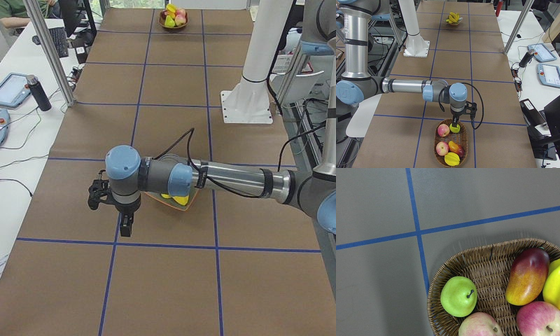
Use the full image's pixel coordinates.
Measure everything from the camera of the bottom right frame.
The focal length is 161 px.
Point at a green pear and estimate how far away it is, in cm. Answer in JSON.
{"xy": [458, 295], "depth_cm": 27.5}
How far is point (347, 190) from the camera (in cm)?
36.4
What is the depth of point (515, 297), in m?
0.306
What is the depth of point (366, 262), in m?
0.361
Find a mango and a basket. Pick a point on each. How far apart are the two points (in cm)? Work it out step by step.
Mango: at (527, 276), depth ≈ 29.8 cm
Basket: at (486, 273), depth ≈ 35.1 cm
Offset across the image ≈ 6.2 cm
Depth offset = 35.1 - 29.8 = 5.3 cm
Distance = sqrt(offset across the image^2 + depth offset^2) = sqrt(6.2^2 + 5.3^2) = 8.2 cm
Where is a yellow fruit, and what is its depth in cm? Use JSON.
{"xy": [553, 283], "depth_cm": 29.4}
